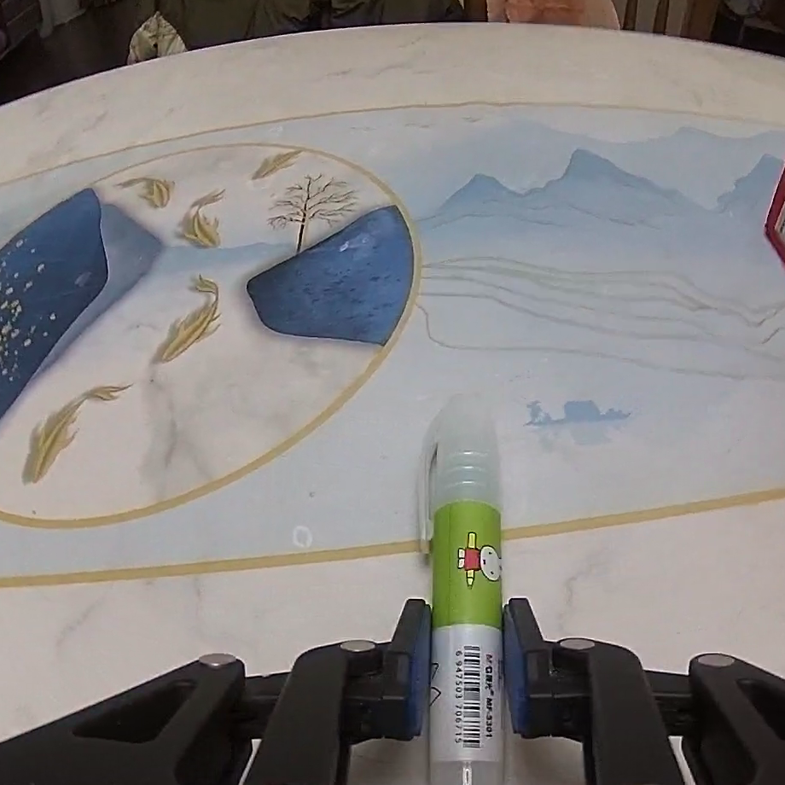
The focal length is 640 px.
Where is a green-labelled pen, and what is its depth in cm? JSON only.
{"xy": [460, 477], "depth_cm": 16.8}
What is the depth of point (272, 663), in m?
0.165
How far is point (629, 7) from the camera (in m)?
0.893
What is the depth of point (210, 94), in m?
0.367
